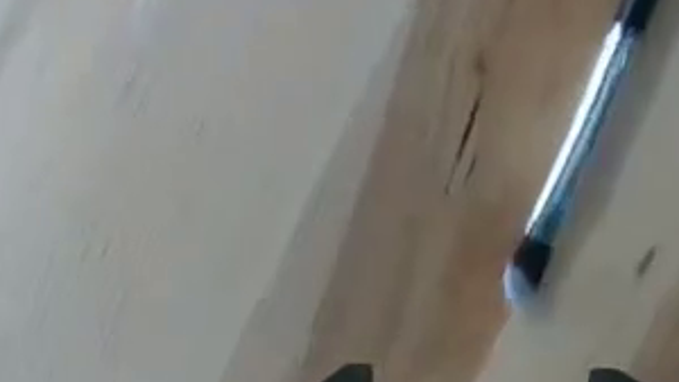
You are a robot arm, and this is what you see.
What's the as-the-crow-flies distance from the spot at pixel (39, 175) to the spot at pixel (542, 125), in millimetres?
98
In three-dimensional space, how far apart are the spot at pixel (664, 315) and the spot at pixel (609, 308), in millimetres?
11
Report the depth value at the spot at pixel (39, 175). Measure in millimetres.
152
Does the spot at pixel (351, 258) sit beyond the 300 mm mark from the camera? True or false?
false
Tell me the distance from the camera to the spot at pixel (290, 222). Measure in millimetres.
145
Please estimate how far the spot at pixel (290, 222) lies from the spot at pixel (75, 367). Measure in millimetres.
52
